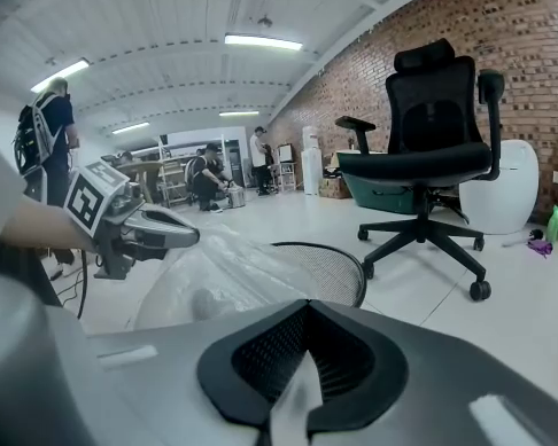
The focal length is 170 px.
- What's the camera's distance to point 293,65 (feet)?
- 10 ft.
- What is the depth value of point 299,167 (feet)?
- 14 ft.
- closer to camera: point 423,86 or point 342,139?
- Point 423,86.
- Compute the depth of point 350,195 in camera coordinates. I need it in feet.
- 8 ft.
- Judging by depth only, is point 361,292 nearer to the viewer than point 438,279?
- Yes.
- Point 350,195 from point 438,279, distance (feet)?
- 7 ft.
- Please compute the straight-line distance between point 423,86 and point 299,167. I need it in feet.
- 12 ft.
